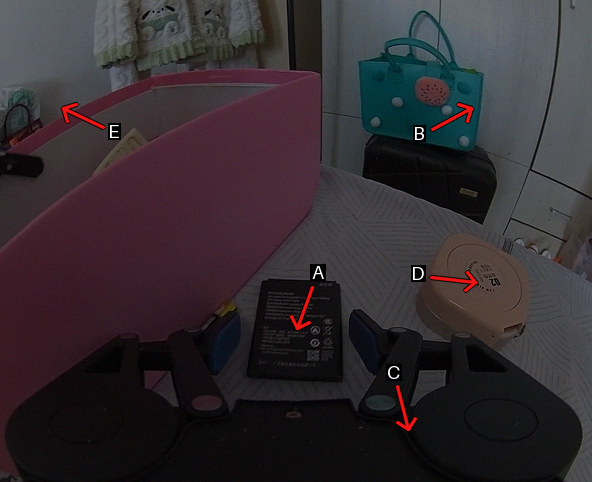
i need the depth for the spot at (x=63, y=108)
96.4 cm
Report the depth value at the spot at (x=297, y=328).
15.9 cm
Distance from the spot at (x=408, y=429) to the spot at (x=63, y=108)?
161.3 cm
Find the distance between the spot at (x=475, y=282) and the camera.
15.4 cm
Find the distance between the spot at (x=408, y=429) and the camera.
4.7 cm
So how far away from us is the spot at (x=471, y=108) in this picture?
56.3 cm
